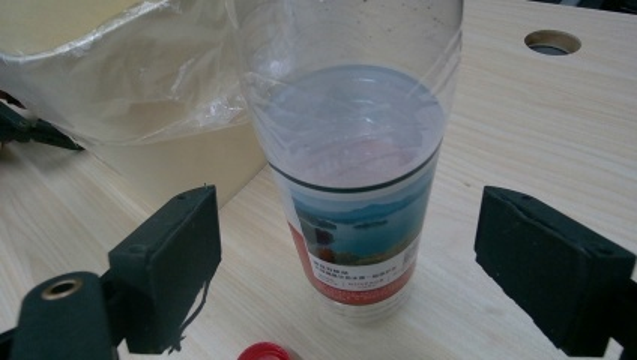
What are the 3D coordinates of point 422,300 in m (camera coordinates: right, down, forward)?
(0.061, 0.070, 0.189)

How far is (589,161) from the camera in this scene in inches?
9.21

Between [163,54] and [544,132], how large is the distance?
10.77 inches

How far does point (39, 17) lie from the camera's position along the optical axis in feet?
0.758

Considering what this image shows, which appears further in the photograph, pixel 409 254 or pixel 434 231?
pixel 434 231

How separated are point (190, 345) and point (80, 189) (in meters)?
0.185

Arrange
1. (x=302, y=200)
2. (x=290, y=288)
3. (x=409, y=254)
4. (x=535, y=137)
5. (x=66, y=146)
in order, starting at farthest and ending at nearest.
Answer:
(x=66, y=146) → (x=535, y=137) → (x=290, y=288) → (x=409, y=254) → (x=302, y=200)

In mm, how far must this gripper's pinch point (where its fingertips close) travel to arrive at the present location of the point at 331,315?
107

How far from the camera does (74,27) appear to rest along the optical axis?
0.249 metres

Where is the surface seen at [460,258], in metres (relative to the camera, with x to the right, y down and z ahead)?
(0.088, 0.049, 0.201)

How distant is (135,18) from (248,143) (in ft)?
0.367

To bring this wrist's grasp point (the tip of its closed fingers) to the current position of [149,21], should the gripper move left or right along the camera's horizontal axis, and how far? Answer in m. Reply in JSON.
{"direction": "left", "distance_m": 0.085}

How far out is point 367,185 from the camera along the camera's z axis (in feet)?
0.308

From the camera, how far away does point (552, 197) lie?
220mm

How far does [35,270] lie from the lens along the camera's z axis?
0.235 m

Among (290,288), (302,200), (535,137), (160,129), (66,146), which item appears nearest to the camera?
(302,200)

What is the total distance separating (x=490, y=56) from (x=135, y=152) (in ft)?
1.086

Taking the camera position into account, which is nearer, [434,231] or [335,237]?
[335,237]

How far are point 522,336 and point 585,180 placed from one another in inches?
4.91

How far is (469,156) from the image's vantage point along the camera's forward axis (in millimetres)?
251

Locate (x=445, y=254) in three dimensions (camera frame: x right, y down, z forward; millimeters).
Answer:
(80, 47, 204)

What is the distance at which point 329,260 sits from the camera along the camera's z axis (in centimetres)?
12.5

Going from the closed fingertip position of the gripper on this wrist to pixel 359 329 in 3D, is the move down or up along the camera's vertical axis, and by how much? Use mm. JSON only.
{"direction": "down", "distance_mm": 78}

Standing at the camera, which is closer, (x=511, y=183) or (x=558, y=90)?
(x=511, y=183)

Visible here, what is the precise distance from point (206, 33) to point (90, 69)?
0.191 feet

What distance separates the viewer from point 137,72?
0.502 feet

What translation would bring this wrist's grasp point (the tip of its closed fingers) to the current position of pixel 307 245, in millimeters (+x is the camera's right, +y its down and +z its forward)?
(-13, 19, 14)
